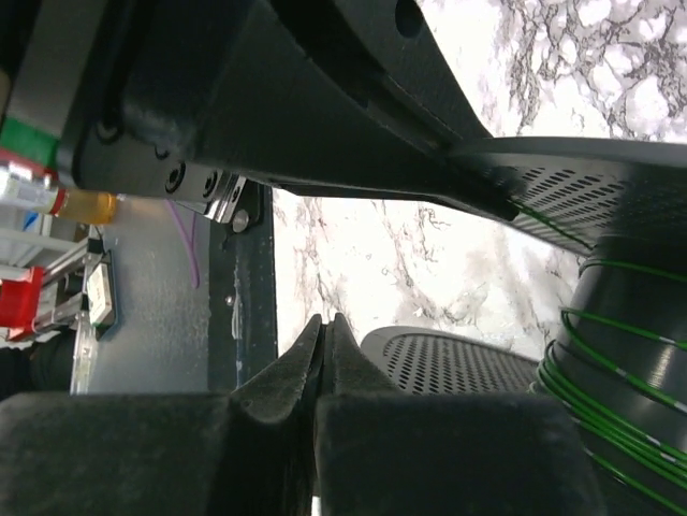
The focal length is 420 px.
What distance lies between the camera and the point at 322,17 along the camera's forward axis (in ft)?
0.21

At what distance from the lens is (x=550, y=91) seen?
31.8 cm

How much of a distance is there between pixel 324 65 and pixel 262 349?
433 millimetres

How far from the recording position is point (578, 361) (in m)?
0.12

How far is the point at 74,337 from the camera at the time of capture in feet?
3.04

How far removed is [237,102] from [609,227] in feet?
0.33

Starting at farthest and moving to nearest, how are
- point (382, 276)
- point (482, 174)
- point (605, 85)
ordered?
point (382, 276) > point (605, 85) > point (482, 174)

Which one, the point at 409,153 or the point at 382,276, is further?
the point at 382,276

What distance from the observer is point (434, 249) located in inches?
14.05

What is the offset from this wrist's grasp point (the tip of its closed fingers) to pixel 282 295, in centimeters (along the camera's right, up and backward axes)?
(-6.5, -1.8, -31.9)

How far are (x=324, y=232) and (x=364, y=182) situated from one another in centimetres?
35.8

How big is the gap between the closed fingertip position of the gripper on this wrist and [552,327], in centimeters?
20.2

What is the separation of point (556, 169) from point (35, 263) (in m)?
2.51

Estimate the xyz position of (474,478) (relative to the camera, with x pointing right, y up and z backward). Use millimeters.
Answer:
(9, -15, -29)

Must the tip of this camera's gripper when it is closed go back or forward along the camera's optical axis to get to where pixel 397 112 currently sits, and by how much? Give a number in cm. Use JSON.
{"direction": "back", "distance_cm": 5.9}

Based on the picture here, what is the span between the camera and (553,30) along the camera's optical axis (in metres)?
0.33

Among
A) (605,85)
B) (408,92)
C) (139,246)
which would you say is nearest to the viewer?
(408,92)

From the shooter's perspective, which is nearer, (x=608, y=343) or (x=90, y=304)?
(x=608, y=343)

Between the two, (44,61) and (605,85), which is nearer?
(44,61)

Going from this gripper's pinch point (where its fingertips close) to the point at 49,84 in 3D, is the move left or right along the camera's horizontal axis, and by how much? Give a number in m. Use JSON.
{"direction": "left", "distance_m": 0.028}

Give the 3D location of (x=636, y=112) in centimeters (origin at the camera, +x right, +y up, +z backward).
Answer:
(19.3, 9.9, -27.8)

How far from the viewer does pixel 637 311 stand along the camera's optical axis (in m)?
0.11

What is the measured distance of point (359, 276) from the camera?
0.40 m

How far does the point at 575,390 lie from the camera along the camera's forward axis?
11.9cm

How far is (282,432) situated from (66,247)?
7.549 feet

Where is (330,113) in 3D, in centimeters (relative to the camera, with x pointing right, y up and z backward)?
(-0.3, 2.5, -7.0)

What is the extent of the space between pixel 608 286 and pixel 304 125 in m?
0.10
